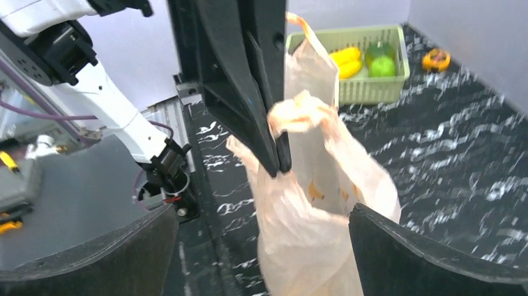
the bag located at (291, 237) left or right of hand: right
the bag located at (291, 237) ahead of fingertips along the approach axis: 4 centimeters
